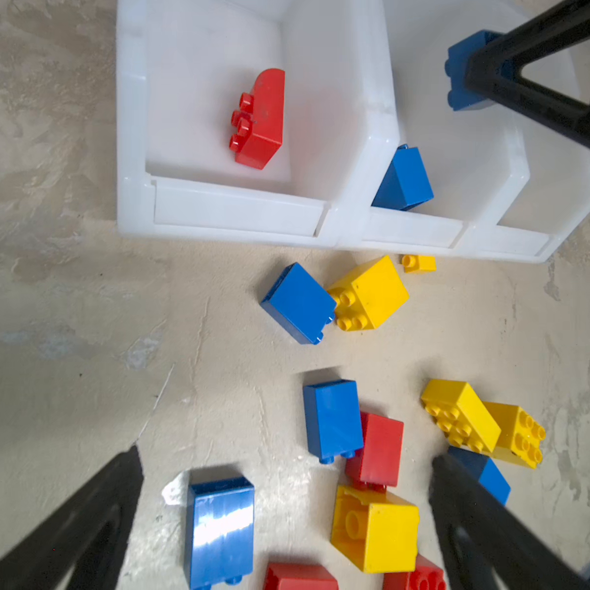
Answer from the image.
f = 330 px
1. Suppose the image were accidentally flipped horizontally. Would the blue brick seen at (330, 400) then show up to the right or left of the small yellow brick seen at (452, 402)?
Right.
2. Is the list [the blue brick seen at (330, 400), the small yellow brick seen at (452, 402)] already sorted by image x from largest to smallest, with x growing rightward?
No.
